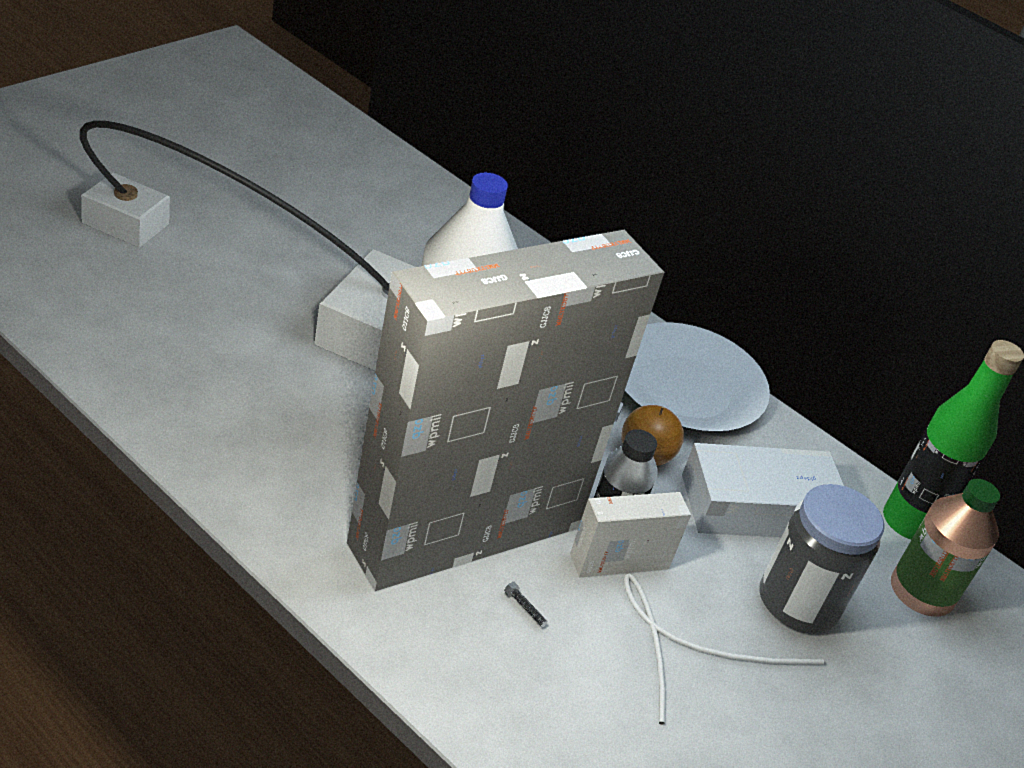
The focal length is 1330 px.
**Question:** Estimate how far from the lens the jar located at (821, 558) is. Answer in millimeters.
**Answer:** 1158 millimeters, roughly.

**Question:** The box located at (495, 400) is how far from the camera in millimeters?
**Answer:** Roughly 1067 millimeters.

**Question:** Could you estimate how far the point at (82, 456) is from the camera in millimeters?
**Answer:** The depth is 2017 millimeters.

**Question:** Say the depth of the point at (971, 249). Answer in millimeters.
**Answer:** The point at (971, 249) sits about 1578 millimeters away.

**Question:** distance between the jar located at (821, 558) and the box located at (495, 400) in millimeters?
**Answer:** About 329 millimeters apart.

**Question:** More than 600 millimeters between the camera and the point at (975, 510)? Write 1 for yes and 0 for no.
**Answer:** 1

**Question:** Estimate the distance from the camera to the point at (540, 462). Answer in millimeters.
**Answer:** The camera is 1158 millimeters from the point at (540, 462).

